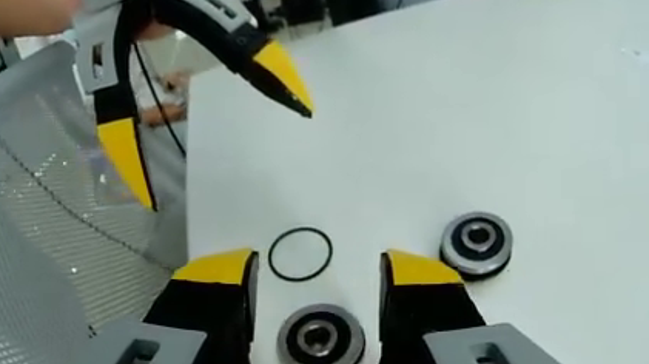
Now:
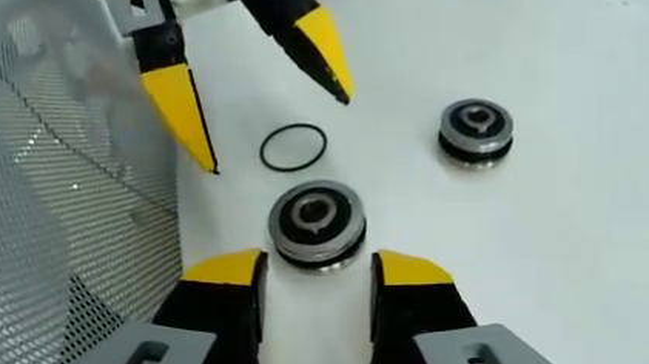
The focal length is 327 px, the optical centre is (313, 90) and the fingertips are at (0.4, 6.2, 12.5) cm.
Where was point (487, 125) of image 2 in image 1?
[488, 246]
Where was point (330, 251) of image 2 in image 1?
out of view
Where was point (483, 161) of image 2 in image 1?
[480, 278]
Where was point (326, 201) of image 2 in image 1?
[328, 327]
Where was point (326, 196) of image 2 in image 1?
[328, 323]
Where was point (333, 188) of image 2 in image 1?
[335, 313]
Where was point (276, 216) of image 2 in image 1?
[284, 337]
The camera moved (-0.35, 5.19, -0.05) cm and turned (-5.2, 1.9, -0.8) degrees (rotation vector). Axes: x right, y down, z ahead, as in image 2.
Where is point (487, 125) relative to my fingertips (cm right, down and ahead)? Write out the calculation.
In image 1: (488, 246)
Lens distortion: too large to triangulate
Estimated depth ~ 15.1 cm
Right of the camera ~ 9.0 cm
Down from the camera ~ 1.8 cm
Offset = (right, down, depth) - fingertips = (9.0, 1.8, 15.1) - (0.4, 6.2, 12.5) = (8.6, -4.4, 2.6) cm
If I closed now, would that point be between the fingertips? no
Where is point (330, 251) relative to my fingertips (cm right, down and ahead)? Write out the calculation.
In image 1: out of view, so can't triangulate
Estimated depth ~ 11.5 cm
Right of the camera ~ 0.7 cm
Down from the camera ~ 6.1 cm
Offset = (right, down, depth) - fingertips = (0.7, 6.1, 11.5) - (0.4, 6.2, 12.5) = (0.3, -0.1, -1.0) cm
If I closed now, would that point be between the fingertips? yes
